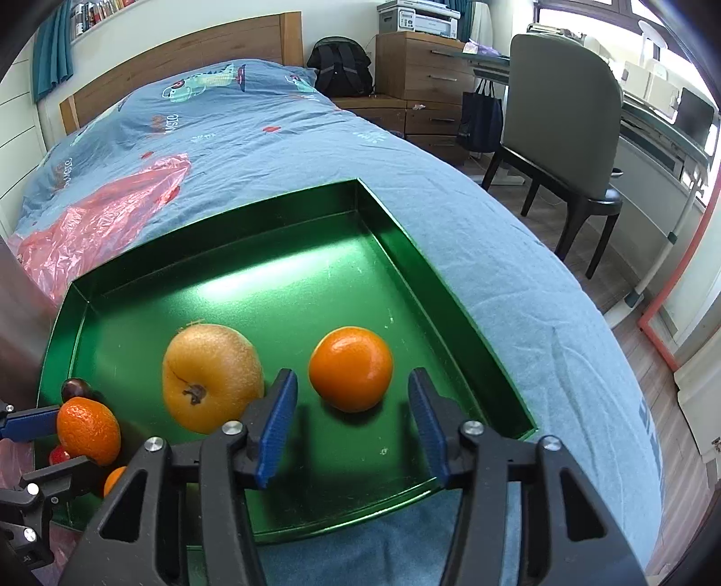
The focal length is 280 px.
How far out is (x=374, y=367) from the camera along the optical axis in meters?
0.12

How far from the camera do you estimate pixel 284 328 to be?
0.539 feet

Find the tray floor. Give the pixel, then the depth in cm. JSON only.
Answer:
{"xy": [271, 289], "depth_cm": 18.5}

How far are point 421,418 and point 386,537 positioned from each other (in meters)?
0.06

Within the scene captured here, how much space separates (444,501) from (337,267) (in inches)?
6.30

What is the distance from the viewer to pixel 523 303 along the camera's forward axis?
161 mm

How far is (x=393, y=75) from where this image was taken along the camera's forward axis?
3.728 feet

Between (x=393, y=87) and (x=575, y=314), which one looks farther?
(x=393, y=87)

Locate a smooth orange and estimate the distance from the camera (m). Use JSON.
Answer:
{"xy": [350, 368], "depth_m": 0.113}

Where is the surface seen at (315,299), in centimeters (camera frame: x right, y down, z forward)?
(-2.4, -0.2, 17.8)

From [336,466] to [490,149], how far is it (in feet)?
5.32

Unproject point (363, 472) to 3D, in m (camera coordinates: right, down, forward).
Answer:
(0.005, 0.079, 0.113)

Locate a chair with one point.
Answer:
[563,122]

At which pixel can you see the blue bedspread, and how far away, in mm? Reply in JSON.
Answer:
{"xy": [280, 126], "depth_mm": 513}

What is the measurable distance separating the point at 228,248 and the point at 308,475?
0.602ft

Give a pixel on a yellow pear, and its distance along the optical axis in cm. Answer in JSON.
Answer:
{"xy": [212, 377], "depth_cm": 10.0}

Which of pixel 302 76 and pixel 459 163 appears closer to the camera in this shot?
pixel 302 76

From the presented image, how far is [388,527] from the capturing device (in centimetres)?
9.4

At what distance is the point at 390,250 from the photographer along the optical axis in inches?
7.65

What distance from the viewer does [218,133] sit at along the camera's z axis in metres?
0.53

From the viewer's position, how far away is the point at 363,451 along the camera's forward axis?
4.69 inches

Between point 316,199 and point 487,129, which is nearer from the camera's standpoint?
point 316,199
